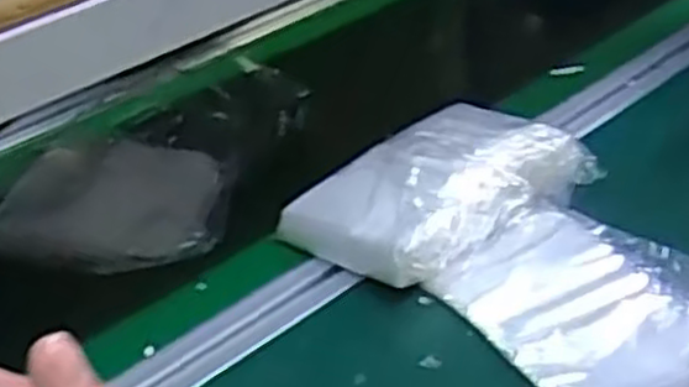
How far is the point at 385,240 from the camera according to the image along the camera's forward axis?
0.571 metres

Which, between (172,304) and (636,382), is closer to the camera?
(636,382)

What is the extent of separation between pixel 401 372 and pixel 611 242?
0.554 feet

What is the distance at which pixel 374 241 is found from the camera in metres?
0.578

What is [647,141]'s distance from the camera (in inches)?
27.97

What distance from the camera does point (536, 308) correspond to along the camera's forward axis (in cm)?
55.4

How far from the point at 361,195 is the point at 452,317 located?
10.8 centimetres

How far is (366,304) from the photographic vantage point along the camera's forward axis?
571 mm

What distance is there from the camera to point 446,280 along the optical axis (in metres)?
0.570

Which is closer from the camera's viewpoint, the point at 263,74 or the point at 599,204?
the point at 599,204

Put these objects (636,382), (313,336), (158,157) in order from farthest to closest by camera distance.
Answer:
1. (158,157)
2. (313,336)
3. (636,382)

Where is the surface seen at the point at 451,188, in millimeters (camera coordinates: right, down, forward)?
(68, -3, 601)

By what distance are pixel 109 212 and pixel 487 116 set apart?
0.274 m

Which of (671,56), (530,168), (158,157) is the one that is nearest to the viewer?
(530,168)

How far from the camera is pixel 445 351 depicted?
1.746 feet

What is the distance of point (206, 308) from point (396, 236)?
13.9 cm

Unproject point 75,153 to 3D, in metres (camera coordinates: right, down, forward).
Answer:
(-0.192, -0.028, 0.679)

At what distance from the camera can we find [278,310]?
58.8 cm

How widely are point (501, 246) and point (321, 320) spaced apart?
124mm

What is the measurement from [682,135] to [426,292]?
27.0 centimetres

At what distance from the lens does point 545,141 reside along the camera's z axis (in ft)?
2.068

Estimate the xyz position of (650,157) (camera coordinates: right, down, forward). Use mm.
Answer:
(227, -27, 697)

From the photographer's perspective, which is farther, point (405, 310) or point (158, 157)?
point (158, 157)
